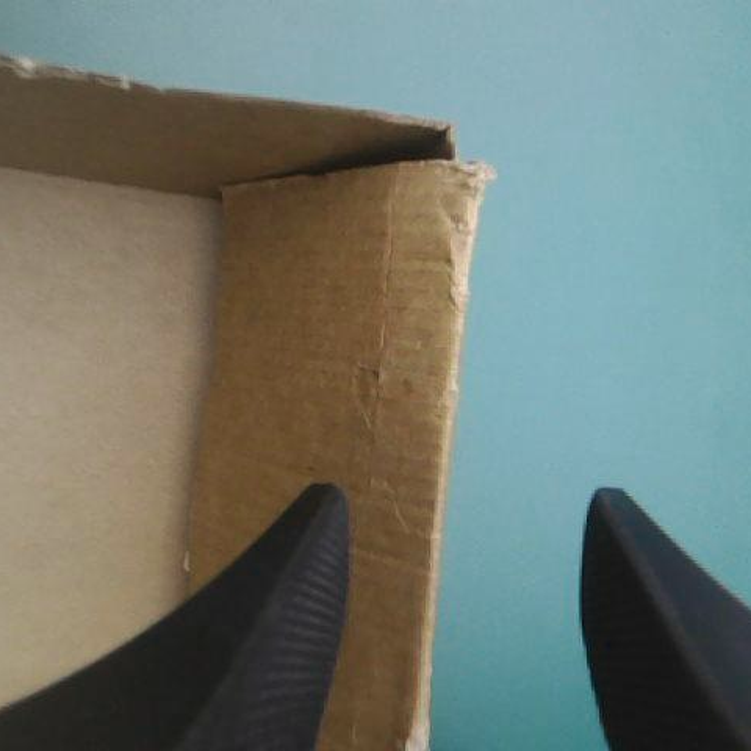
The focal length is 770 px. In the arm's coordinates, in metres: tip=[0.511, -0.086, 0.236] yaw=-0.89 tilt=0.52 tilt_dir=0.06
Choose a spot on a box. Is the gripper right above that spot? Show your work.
Box: pixel (215, 285)
Spot straight below the gripper: (376, 486)
Gap right in the picture ≈ -0.036 m
Gap up in the picture ≈ 0.055 m
Picture right, in the arm's axes = (cos(yaw), sin(yaw)) = (cos(-0.89), sin(-0.89)) = (0.629, -0.777)
Picture up, in the arm's axes = (-sin(yaw), cos(yaw)) = (0.777, 0.629)
Move = gap right × picture right + gap up × picture up = -0.036 × (0.629, -0.777) + 0.055 × (0.777, 0.629) = (0.020, 0.063) m
Target = tip + move = (0.511, -0.086) + (0.020, 0.063) = (0.531, -0.023) m
Length of the move = √(0.020² + 0.063²) = 0.066 m
Lined up (within 0.02 m)? 0.066 ≥ 0.02, so no
